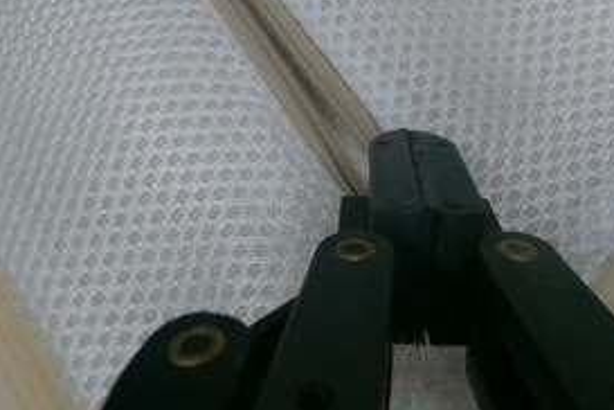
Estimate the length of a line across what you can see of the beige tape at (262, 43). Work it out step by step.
True span: about 1.4 cm
Edges: (237, 36), (282, 2)
Span in the image = sqrt((282 - 237)^2 + (36 - 2)^2) = 56 px
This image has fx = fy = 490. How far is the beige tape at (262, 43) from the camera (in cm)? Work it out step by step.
Distance = focal length * true span / span in the image = 490 * 1.4 / 56 = 12.2 cm
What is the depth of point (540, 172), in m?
0.10
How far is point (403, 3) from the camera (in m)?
0.12
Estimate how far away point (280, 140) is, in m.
0.11
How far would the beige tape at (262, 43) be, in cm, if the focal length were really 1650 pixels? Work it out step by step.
Distance = focal length * true span / span in the image = 1650 * 1.4 / 56 = 41.2 cm
